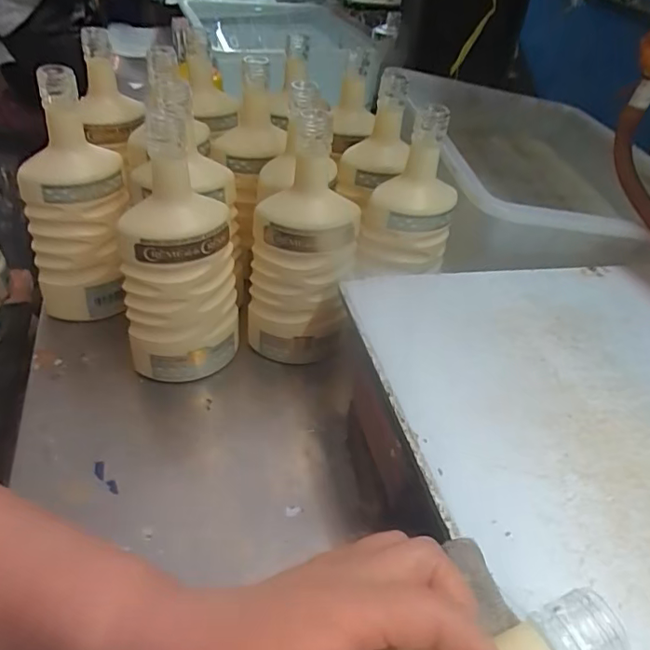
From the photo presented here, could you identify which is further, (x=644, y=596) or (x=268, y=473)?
(x=268, y=473)

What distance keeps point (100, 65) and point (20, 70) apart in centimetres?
96.5

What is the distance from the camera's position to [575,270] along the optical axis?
1.852ft

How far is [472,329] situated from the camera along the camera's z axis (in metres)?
0.46

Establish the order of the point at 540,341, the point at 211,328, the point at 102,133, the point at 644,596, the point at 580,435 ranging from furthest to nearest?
the point at 102,133 → the point at 211,328 → the point at 540,341 → the point at 580,435 → the point at 644,596

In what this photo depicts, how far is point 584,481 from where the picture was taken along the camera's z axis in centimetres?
34.8

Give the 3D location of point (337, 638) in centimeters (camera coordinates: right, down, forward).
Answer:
(0.5, 11.8, 19.6)

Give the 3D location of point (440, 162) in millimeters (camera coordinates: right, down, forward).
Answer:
(118, -167, 533)

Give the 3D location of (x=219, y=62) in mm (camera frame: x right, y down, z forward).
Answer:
(-173, -430, 849)

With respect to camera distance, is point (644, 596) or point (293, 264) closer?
point (644, 596)

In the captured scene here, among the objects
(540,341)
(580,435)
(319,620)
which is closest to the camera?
(319,620)

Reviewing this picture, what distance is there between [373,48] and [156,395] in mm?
712

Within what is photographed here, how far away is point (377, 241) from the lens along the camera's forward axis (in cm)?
53.7

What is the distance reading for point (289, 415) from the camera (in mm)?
534

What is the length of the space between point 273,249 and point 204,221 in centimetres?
7.0

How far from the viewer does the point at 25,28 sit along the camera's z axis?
1.14 meters

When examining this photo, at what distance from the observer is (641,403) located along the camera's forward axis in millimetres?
409

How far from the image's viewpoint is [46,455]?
0.45m

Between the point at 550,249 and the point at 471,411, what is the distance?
28.9 cm

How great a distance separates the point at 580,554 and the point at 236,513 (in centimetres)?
26.8

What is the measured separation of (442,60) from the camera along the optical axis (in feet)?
3.06

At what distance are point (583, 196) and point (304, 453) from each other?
1.866ft

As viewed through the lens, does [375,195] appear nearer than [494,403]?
No
